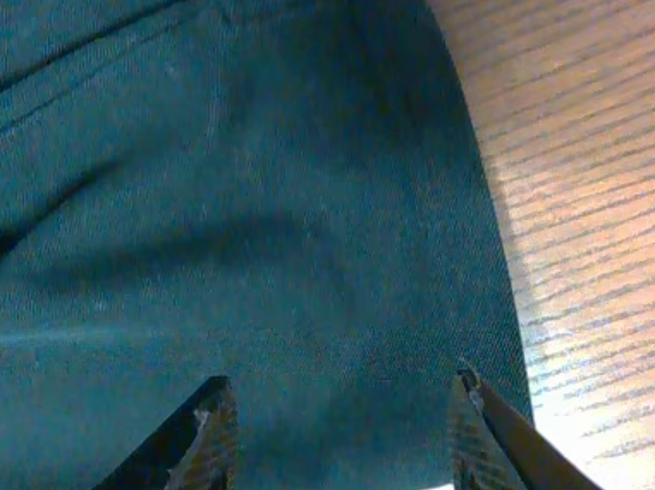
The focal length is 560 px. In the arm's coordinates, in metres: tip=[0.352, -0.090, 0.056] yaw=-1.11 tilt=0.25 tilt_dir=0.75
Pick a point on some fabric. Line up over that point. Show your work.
Fabric: pixel (143, 196)
Spot straight below the gripper: (356, 292)
Offset right in the image ≈ -0.060 m
Offset up in the image ≈ 0.027 m
Image right, in the arm's axes = (cos(yaw), sin(yaw)) = (cos(-1.11), sin(-1.11)) = (0.445, -0.896)
Image up, in the arm's axes = (-sin(yaw), cos(yaw)) = (0.896, 0.445)
Move = offset right × image right + offset up × image up = -0.060 × (0.445, -0.896) + 0.027 × (0.896, 0.445) = (-0.003, 0.066) m
Goal = tip + move = (0.352, -0.090) + (-0.003, 0.066) = (0.349, -0.024) m
Distance to move = √((-0.003)² + 0.066²) = 0.066 m
Lined up already (within 0.02 m)? 0.066 ≥ 0.02, so no
